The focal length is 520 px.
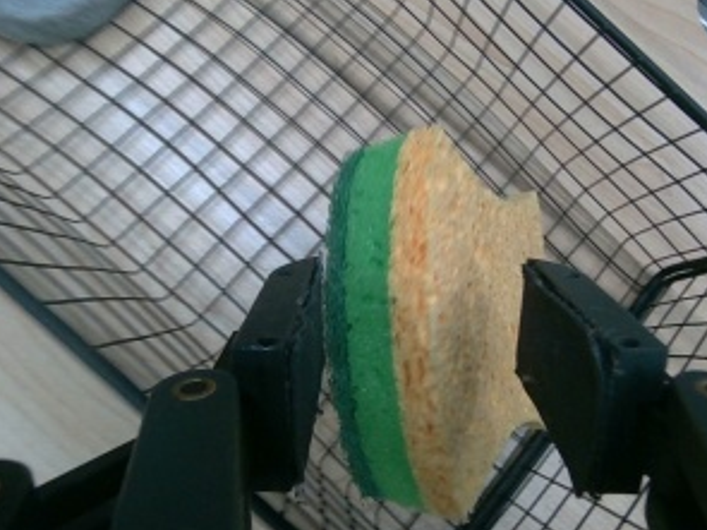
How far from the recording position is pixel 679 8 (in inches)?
8.96

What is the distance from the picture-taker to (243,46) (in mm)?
205

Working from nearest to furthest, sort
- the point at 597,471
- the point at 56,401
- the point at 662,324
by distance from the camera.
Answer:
the point at 597,471
the point at 56,401
the point at 662,324

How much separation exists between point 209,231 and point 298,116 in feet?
0.182

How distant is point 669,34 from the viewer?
0.225m

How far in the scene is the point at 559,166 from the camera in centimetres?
20.7

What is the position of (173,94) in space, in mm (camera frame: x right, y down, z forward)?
(-67, -64, 199)

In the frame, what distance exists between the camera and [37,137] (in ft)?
0.627

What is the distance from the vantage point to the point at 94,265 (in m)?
0.185

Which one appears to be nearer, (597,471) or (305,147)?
(597,471)

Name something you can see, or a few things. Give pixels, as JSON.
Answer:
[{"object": "yellow-and-green sponge", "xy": [427, 327]}, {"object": "wire basket", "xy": [168, 159]}]

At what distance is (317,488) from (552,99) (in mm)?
177

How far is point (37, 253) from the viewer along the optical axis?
18.5 cm

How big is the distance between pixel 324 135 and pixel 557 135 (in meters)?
0.095

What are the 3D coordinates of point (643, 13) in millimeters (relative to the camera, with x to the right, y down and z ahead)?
(130, -113, 225)

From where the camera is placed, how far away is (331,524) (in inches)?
6.98

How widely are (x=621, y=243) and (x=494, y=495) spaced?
0.359 ft

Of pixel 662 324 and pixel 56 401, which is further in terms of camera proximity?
pixel 662 324
